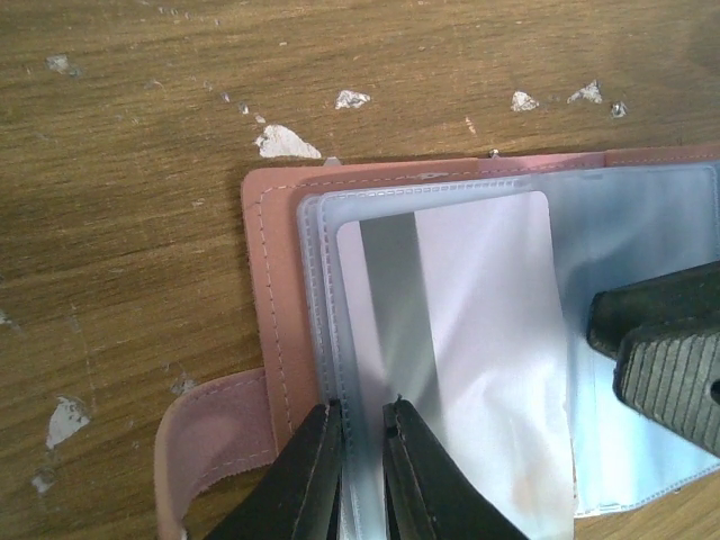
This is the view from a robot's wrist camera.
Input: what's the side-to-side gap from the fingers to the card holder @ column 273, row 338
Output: 1.9 centimeters to the left
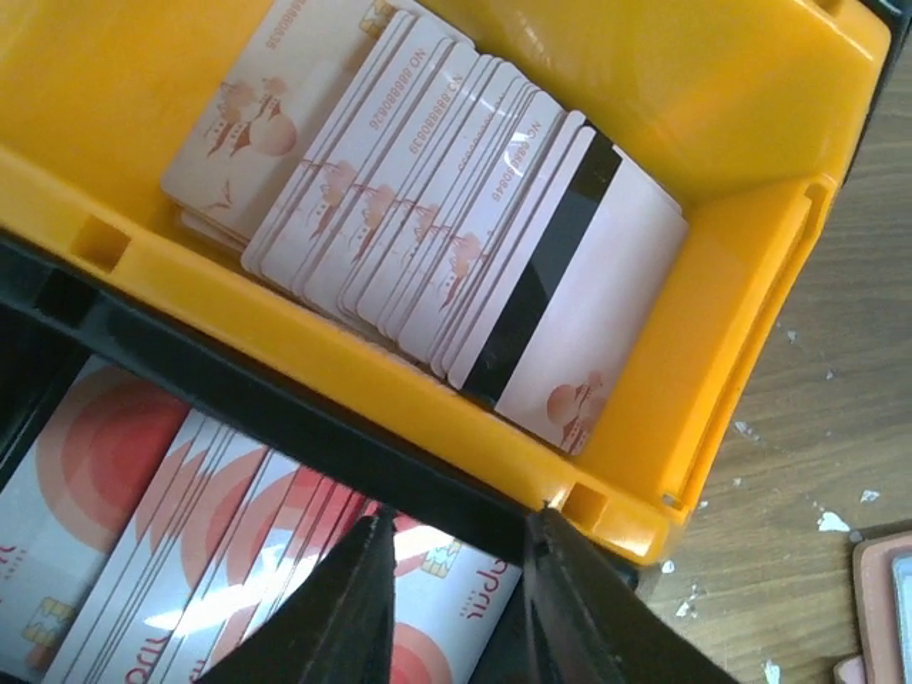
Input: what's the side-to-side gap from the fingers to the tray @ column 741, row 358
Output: 7.6 centimeters to the right
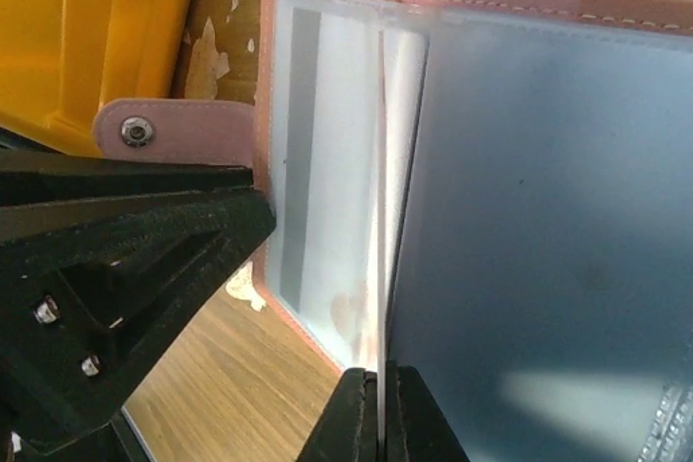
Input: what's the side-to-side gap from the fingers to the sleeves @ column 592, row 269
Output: 3.2 centimeters to the right
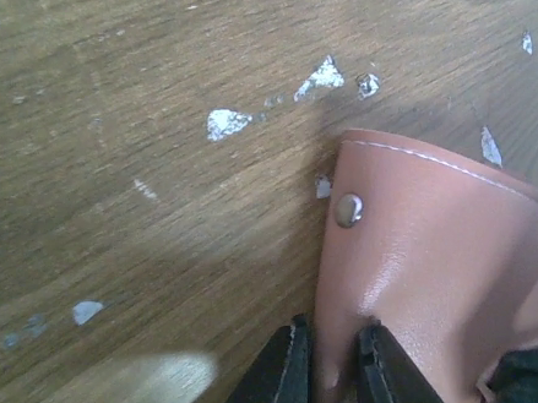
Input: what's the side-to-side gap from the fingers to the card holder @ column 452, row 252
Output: 2.5 centimeters to the right
